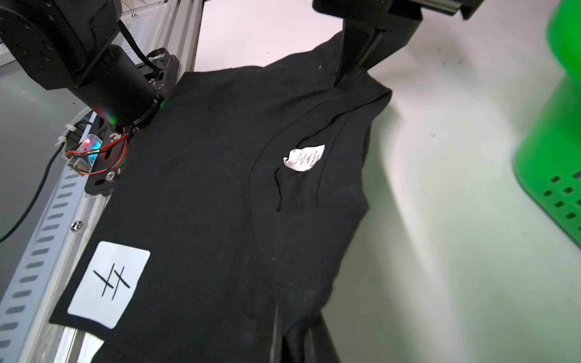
**Question:** Distance of the point at 348,303 from the lens? Measure in mm. Tell me briefly.
**Answer:** 139 mm, roughly.

**Question:** What depth would a depth sensor at the camera report for the point at 86,290? Measure in mm. Tell me briefly.
**Answer:** 164 mm from the camera.

**Question:** depth from camera for the point at 217,275
Measure in mm. Tell me briefly.
**Answer:** Approximately 149 mm.

**Question:** From the camera, how far is the point at 55,291? Measure in mm. Tell me briefly.
**Answer:** About 176 mm from the camera.

**Question:** If I'm looking through this camera, how far away is the point at 477,244? Measure in mm. Tell me briefly.
**Answer:** Around 144 mm.

**Question:** Tell me the distance from the viewpoint to the point at 47,171. Measure in mm. Tell me briefly.
**Answer:** Roughly 243 mm.

**Question:** Tell me the distance from the viewpoint to the point at 535,11. Measure in mm. Tell me briefly.
**Answer:** 235 mm.

**Question:** In the actual world, the point at 86,290 is how far from the point at 47,171? Measure in mm. Tell me briefly.
**Answer:** Around 170 mm, point to point.

